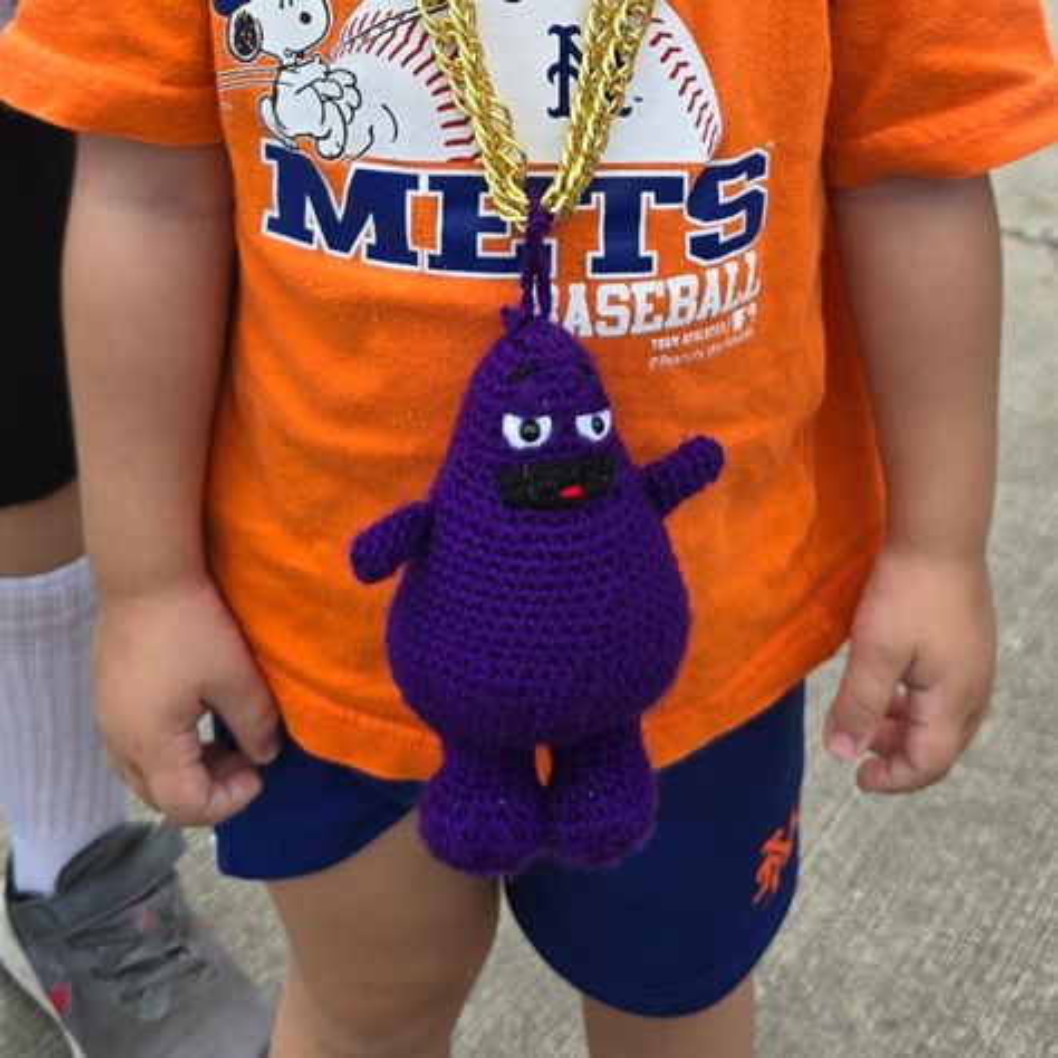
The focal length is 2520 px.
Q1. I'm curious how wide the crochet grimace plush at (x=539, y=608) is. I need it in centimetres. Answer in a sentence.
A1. The breadth of the crochet grimace plush at (x=539, y=608) is about 12.4 centimeters.

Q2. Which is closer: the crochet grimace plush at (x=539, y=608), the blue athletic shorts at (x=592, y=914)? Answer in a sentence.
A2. Between the crochet grimace plush at (x=539, y=608) and the blue athletic shorts at (x=592, y=914), the lens is nearest to the crochet grimace plush.

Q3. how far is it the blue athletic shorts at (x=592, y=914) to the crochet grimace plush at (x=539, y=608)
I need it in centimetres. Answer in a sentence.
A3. The straight-line distance between the blue athletic shorts at (x=592, y=914) and the crochet grimace plush at (x=539, y=608) is 27.4 centimeters.

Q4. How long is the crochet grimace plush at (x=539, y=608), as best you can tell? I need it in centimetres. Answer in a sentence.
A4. From one end to the other, the crochet grimace plush at (x=539, y=608) is roughly 23.8 centimeters.

